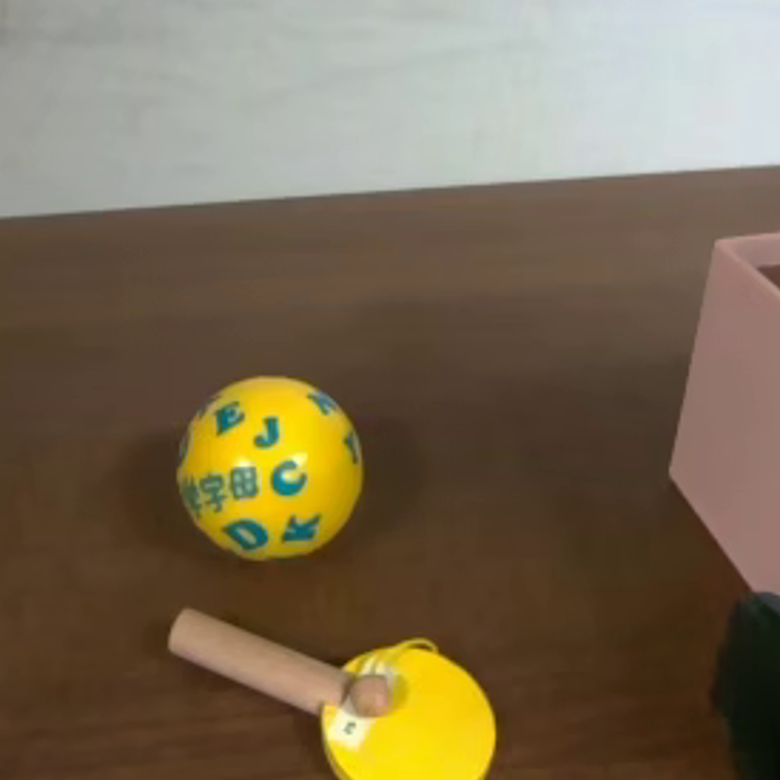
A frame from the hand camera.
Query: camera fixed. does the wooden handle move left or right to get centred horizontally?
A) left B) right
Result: B)
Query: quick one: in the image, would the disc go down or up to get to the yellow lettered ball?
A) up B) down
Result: A)
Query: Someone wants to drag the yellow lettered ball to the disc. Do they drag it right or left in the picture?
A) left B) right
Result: B)
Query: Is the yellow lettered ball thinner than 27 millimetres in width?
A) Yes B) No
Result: B)
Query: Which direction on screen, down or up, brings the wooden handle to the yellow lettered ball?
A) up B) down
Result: A)
